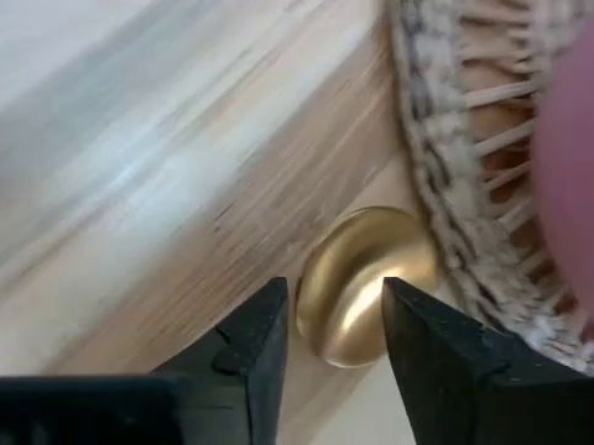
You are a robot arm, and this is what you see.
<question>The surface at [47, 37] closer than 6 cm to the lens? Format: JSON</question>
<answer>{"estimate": false}</answer>
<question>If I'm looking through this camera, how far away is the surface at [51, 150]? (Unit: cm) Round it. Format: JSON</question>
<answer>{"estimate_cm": 11}</answer>
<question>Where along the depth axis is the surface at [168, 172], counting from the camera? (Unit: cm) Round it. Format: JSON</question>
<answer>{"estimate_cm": 12}</answer>
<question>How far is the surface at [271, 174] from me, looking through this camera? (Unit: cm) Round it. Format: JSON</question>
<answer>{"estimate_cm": 13}</answer>
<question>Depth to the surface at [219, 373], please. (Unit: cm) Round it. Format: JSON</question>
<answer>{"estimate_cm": 6}</answer>
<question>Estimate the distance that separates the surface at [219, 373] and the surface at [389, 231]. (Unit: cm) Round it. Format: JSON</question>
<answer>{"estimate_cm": 9}</answer>
